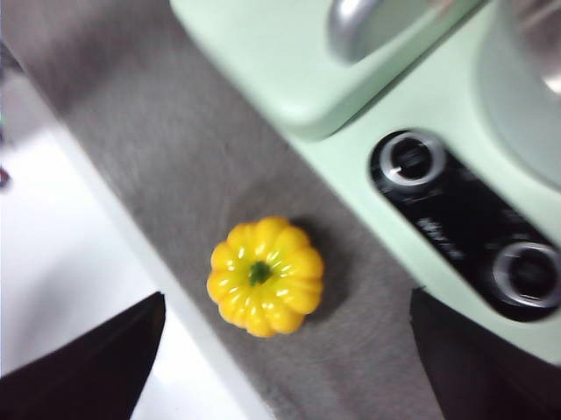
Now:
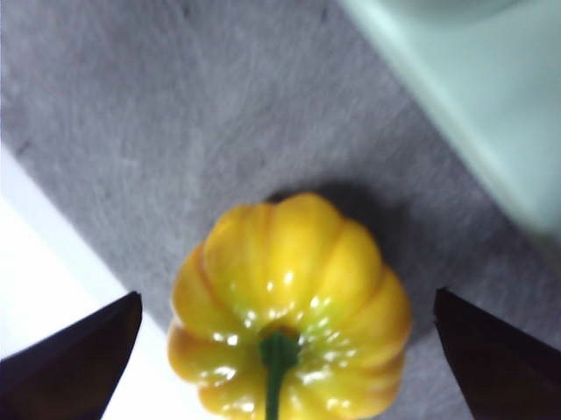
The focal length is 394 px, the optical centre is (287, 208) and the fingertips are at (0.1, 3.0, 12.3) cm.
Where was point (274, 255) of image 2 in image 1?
[256, 235]
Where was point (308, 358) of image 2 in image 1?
[270, 275]
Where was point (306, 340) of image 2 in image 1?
[269, 267]
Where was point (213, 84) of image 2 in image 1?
[236, 178]
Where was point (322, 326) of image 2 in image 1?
[275, 260]
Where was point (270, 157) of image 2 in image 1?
[262, 208]
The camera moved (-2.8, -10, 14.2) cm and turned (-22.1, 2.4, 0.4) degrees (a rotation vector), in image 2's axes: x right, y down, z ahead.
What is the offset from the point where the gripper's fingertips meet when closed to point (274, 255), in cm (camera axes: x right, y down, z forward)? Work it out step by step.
In image 1: (256, 235)
Lens distortion: small
Without the rotation = (256, 235) rotated by (22.1, -2.4, -0.4) degrees = (237, 79)
Shift in y = 79 - 255 = -176 px
Pixels from centre = 79 - 208 = -129 px
Depth = (focal length × move down - pixels from centre × move ahead) / shift = (394 × (-10) - (-129) × 14.2) / (-176) = (-3940 - (-1831.8)) / (-176) = -2108.2 / (-176) = 12.0 cm
Right of the camera = (x - centre x) × depth / focal length = (274 - 287) × 12.0 / 394 = -0.4 cm
Down from the camera = (y - centre y) × depth / focal length = (255 - 208) × 12.0 / 394 = 1.4 cm
Offset = (right, down, depth) - fingertips = (-0.4, 1.4, 12.0) - (0.1, 3.0, 12.3) = (-0.5, -1.6, -0.3) cm
Between the fingers? maybe
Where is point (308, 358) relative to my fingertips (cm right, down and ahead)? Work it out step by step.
In image 1: (270, 275)
Lens distortion: small
Without the rotation = (270, 275) rotated by (22.1, -2.4, -0.4) degrees = (253, 121)
Shift in y = 121 - 358 = -237 px
Pixels from centre = 121 - 208 = -87 px
Depth = (focal length × move down - pixels from centre × move ahead) / shift = (394 × (-10) - (-87) × 14.2) / (-237) = (-3940 - (-1235.4)) / (-237) = -2704.6 / (-237) = 11.4 cm
Right of the camera = (x - centre x) × depth / focal length = (308 - 287) × 11.4 / 394 = 0.6 cm
Down from the camera = (y - centre y) × depth / focal length = (358 - 208) × 11.4 / 394 = 4.3 cm
Offset = (right, down, depth) - fingertips = (0.6, 4.3, 11.4) - (0.1, 3.0, 12.3) = (0.5, 1.3, -0.9) cm
Between the fingers? yes
